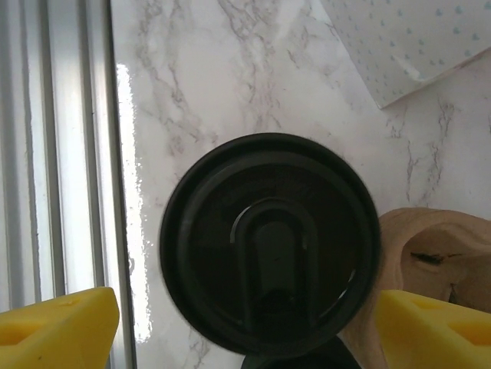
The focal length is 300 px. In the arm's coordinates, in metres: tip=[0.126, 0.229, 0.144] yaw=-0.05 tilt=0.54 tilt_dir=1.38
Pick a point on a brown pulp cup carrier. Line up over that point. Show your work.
Brown pulp cup carrier: pixel (435, 257)
Spot straight below the gripper: (243, 290)
Offset right in the picture ≈ 0.126 m
Offset up in the picture ≈ -0.001 m
Picture right, in the arm's axes = (cos(yaw), sin(yaw)) = (cos(-0.05), sin(-0.05)) = (0.999, -0.050)
Picture up, in the arm's axes = (-sin(yaw), cos(yaw)) = (0.050, 0.999)
Move = offset right × picture right + offset up × picture up = 0.126 × (0.999, -0.050) + (-0.001) × (0.050, 0.999) = (0.126, -0.007) m
Target = tip + move = (0.126, 0.229) + (0.126, -0.007) = (0.252, 0.222) m
Length of the move = √(0.126² + (-0.007)²) = 0.126 m
Lined up to begin with (within 0.02 m)? 0.126 ≥ 0.02, so no
